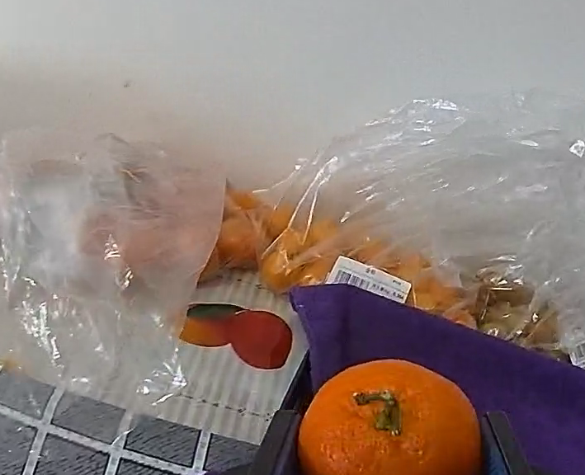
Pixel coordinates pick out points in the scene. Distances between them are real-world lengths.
The vector from point column 175, row 153 to point column 438, row 278 has a length of 9.9 inches.
Measured from the camera, point column 48, row 256 is 11.2 inches away.
Of point column 175, row 153 and point column 196, row 223, nearest the camera position is point column 196, row 223.
The photo places point column 234, row 288 at a depth of 14.7 inches.
